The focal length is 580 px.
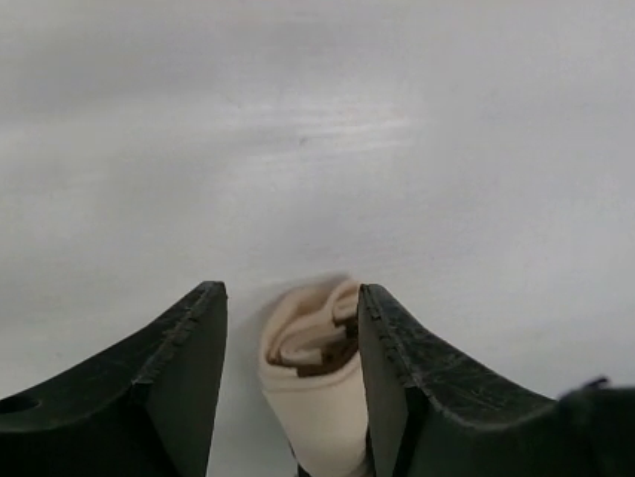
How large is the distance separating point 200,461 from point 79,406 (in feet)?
0.155

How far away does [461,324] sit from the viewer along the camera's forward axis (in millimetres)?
306

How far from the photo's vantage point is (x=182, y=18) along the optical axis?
7.36 inches

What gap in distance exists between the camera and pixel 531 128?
25.7 cm

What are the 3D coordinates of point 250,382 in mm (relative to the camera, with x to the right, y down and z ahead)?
(-32, 68, 277)

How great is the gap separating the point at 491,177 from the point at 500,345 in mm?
110

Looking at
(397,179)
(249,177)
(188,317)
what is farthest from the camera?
(397,179)

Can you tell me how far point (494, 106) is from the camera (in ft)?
0.801

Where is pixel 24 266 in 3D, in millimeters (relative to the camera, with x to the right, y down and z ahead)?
(-107, 10, 211)

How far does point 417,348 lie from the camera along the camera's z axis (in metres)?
0.098

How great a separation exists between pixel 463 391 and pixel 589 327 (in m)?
0.302

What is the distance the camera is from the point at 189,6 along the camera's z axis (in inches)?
7.32

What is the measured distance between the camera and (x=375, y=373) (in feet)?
0.342

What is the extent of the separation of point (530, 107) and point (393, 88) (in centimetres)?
6.8

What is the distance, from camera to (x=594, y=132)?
0.270 meters

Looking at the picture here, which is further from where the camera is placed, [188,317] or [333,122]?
[333,122]

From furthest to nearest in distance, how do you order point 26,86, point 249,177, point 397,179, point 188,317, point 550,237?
point 550,237
point 397,179
point 249,177
point 26,86
point 188,317

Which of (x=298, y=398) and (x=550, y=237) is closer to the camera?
(x=298, y=398)

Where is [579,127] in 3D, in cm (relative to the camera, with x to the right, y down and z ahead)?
(12.0, -5.1, 26.5)

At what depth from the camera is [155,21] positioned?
185mm

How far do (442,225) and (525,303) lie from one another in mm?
83

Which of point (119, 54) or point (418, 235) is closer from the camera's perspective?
point (119, 54)

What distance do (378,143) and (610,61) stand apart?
112mm
